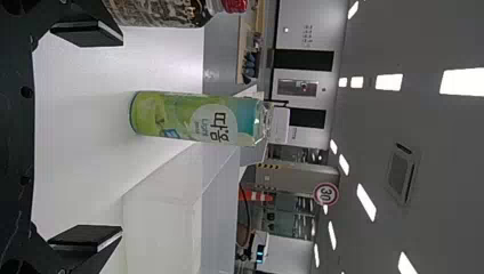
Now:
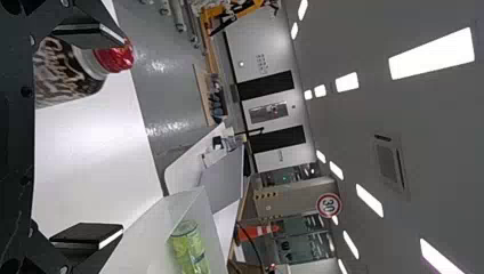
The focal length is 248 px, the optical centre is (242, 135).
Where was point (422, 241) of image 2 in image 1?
[403, 255]
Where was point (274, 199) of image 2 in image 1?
[275, 172]
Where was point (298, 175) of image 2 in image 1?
[304, 157]
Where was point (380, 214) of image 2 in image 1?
[372, 217]
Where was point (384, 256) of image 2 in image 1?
[359, 255]
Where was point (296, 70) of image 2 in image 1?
[339, 53]
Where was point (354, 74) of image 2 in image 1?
[400, 76]
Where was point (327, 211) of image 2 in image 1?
[321, 199]
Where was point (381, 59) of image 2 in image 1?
[436, 69]
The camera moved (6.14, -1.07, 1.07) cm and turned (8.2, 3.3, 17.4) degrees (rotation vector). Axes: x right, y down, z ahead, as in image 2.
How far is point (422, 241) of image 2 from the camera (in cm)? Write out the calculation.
In image 1: (403, 255)
Lens distortion: small
Corrected for the turn = (403, 255) rotated by (-8.2, -3.3, -17.4) degrees = (428, 241)
Disparity in x = 428 - 422 = 6 px, too small to triangulate
Depth ≈ 290.4 cm
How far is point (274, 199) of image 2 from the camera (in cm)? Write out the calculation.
In image 1: (275, 172)
Lens distortion: small
Corrected for the turn = (275, 172) rotated by (-8.2, -3.3, -17.4) degrees = (277, 199)
Disparity in x = 277 - 274 = 3 px, too small to triangulate
Depth ≈ 584.1 cm
